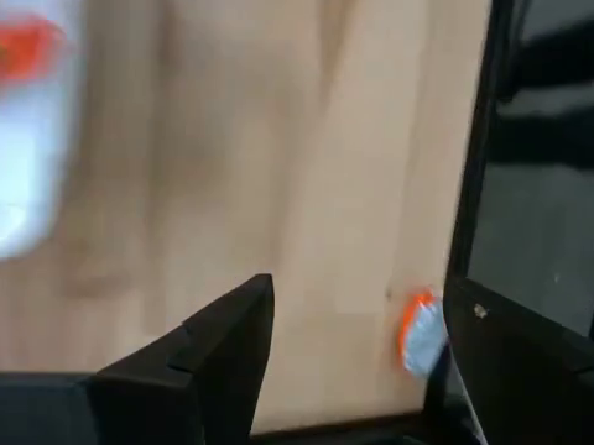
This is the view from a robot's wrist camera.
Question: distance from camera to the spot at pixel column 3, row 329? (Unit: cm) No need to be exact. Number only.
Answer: 23

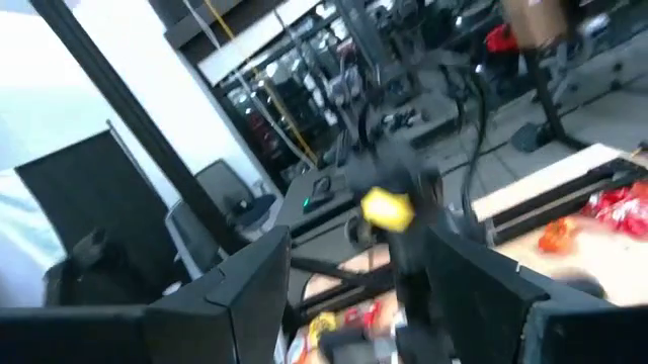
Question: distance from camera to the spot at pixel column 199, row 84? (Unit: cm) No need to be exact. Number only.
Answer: 344

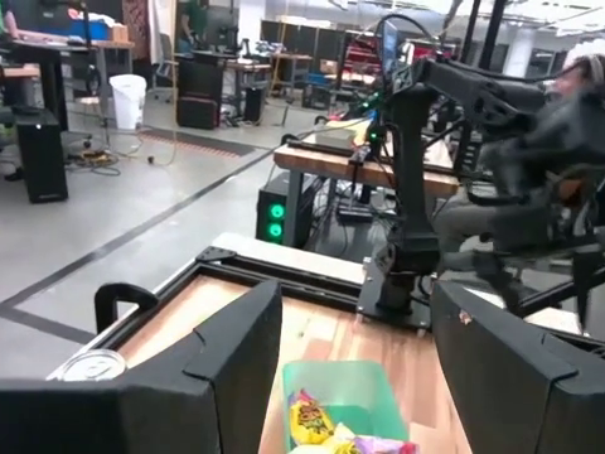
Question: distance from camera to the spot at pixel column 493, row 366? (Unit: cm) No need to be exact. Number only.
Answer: 7

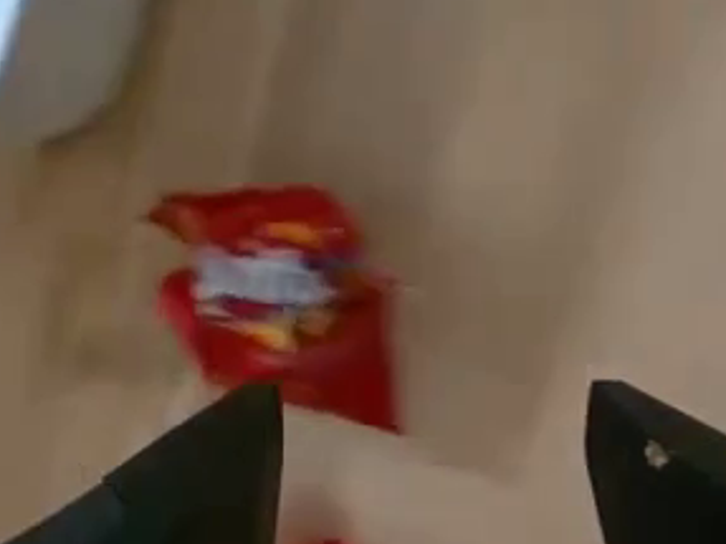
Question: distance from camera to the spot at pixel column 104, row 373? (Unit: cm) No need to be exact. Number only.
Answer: 21

